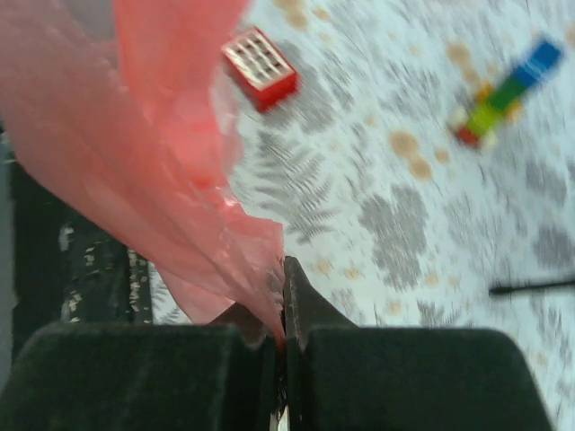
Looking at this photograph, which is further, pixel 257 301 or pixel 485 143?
pixel 485 143

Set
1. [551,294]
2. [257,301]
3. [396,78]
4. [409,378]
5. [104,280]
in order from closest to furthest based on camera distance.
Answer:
[409,378] < [257,301] < [104,280] < [551,294] < [396,78]

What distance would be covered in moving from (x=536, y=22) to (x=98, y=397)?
736mm

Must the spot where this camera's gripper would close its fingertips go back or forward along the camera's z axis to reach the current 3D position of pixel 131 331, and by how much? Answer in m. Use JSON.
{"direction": "back", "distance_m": 0.115}

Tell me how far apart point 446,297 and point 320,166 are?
0.219 metres

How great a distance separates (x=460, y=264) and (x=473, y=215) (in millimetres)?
69

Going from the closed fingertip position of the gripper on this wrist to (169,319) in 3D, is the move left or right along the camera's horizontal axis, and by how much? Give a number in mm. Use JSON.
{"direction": "left", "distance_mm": 128}

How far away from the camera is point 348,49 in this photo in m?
0.506

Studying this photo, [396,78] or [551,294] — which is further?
[396,78]

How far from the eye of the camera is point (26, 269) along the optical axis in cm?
38.8

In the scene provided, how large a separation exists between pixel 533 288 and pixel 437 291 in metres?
0.095

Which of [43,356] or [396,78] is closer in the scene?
[43,356]

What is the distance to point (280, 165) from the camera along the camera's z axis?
17.57 inches

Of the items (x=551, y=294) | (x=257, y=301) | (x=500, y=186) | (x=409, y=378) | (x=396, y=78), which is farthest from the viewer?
(x=396, y=78)

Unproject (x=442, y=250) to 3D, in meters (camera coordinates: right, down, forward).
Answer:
(0.190, 0.039, 0.431)

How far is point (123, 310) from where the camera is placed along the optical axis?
388mm

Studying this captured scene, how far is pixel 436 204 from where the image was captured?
0.448 metres

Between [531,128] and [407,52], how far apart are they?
0.676 feet

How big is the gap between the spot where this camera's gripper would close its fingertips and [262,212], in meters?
0.280

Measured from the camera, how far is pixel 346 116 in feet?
1.556

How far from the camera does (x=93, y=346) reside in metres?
0.033

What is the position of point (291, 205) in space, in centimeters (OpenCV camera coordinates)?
(0.5, -1.7, 43.3)

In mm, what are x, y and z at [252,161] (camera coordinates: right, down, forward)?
(-45, -73, 445)

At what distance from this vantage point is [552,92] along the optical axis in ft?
1.683

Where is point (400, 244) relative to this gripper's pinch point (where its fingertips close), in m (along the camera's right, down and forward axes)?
(0.138, 0.012, 0.280)

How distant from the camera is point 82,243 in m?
0.403

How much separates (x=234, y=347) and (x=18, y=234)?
18.44 inches
